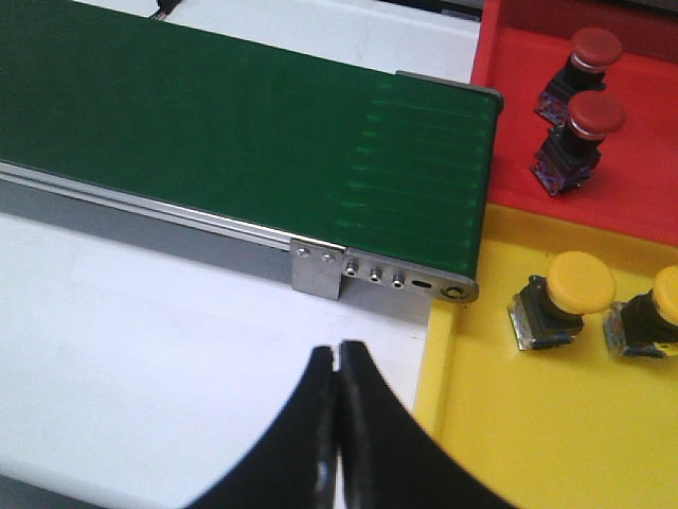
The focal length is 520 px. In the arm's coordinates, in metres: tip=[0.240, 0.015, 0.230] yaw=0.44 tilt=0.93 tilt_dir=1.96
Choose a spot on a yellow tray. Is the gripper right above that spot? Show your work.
Yellow tray: at (568, 426)
Where the gripper would land: (326, 503)
Offset right in the image ≈ 0.148 m
Offset up in the image ≈ 0.041 m
Image right, in the arm's axes = (cos(yaw), sin(yaw)) = (cos(0.44), sin(0.44)) = (0.905, 0.426)
Image up, in the arm's axes = (-sin(yaw), cos(yaw)) = (-0.426, 0.905)
Move = offset right * image right + offset up * image up = 0.148 * (0.905, 0.426) + 0.041 * (-0.426, 0.905) = (0.116, 0.100) m
Target = tip + move = (0.240, 0.015) + (0.116, 0.100) = (0.356, 0.115) m
Distance to move = sqrt(0.116^2 + 0.100^2) = 0.153 m
Lined up (within 0.02 m)? 0.153 >= 0.02, so no
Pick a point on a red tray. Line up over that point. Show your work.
Red tray: at (629, 198)
Where the gripper would land: (326, 503)
Offset right in the image ≈ 0.235 m
Offset up in the image ≈ 0.210 m
Image right, in the arm's axes = (cos(yaw), sin(yaw)) = (cos(0.44), sin(0.44)) = (0.905, 0.426)
Image up, in the arm's axes = (-sin(yaw), cos(yaw)) = (-0.426, 0.905)
Move = offset right * image right + offset up * image up = 0.235 * (0.905, 0.426) + 0.210 * (-0.426, 0.905) = (0.123, 0.290) m
Target = tip + move = (0.240, 0.015) + (0.123, 0.290) = (0.363, 0.305) m
Distance to move = sqrt(0.123^2 + 0.290^2) = 0.315 m
Lined up already (within 0.02 m)? 0.315 >= 0.02, so no
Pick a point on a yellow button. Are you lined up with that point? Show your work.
Yellow button: at (580, 281)
Where the gripper would land: (326, 503)
Offset right in the image ≈ 0.138 m
Offset up in the image ≈ 0.100 m
Image right, in the arm's axes = (cos(yaw), sin(yaw)) = (cos(0.44), sin(0.44)) = (0.905, 0.426)
Image up, in the arm's axes = (-sin(yaw), cos(yaw)) = (-0.426, 0.905)
Move = offset right * image right + offset up * image up = 0.138 * (0.905, 0.426) + 0.100 * (-0.426, 0.905) = (0.082, 0.149) m
Target = tip + move = (0.240, 0.015) + (0.082, 0.149) = (0.322, 0.164) m
Distance to move = sqrt(0.082^2 + 0.149^2) = 0.170 m
Lined up (within 0.02 m)? 0.170 >= 0.02, so no
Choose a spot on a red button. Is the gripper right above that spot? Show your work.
Red button: at (596, 47)
Where the gripper would land: (326, 503)
Offset right in the image ≈ 0.196 m
Offset up in the image ≈ 0.289 m
Image right, in the arm's axes = (cos(yaw), sin(yaw)) = (cos(0.44), sin(0.44)) = (0.905, 0.426)
Image up, in the arm's axes = (-sin(yaw), cos(yaw)) = (-0.426, 0.905)
Move = offset right * image right + offset up * image up = 0.196 * (0.905, 0.426) + 0.289 * (-0.426, 0.905) = (0.054, 0.345) m
Target = tip + move = (0.240, 0.015) + (0.054, 0.345) = (0.294, 0.360) m
Distance to move = sqrt(0.054^2 + 0.345^2) = 0.349 m
Lined up (within 0.02 m)? 0.349 >= 0.02, so no
